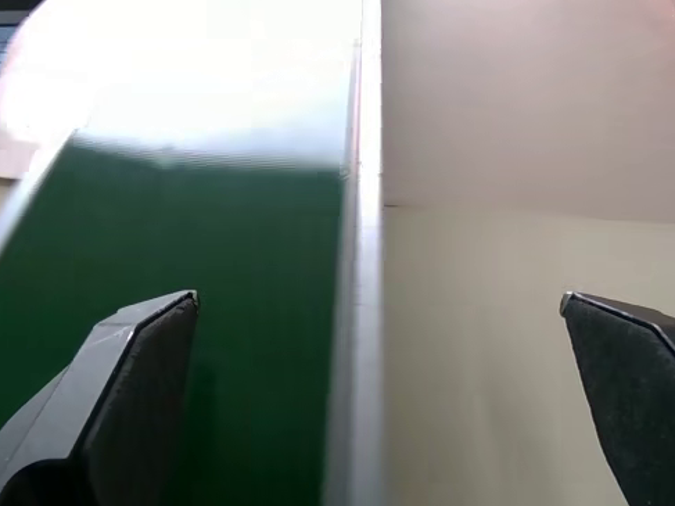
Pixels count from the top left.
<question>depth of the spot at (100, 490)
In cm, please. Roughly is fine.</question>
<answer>6 centimeters.</answer>
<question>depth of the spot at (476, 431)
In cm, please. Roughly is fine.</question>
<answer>14 centimeters.</answer>
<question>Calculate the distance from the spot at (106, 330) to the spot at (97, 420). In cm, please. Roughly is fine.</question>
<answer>2 centimeters.</answer>
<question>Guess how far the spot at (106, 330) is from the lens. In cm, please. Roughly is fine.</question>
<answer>8 centimeters.</answer>
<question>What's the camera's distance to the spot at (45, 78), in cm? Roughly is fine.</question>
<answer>26 centimeters.</answer>
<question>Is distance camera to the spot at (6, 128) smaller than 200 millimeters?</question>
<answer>No.</answer>
